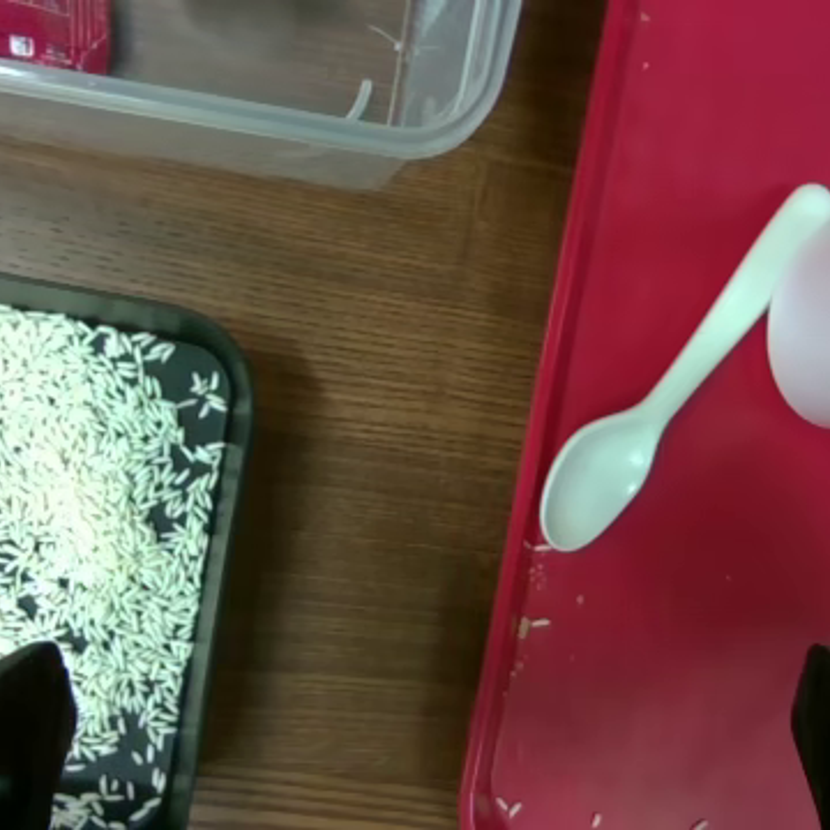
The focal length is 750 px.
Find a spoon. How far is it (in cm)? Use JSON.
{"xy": [669, 393], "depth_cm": 26.4}
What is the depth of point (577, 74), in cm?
25.6
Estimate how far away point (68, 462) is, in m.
0.232
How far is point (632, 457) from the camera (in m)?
0.262
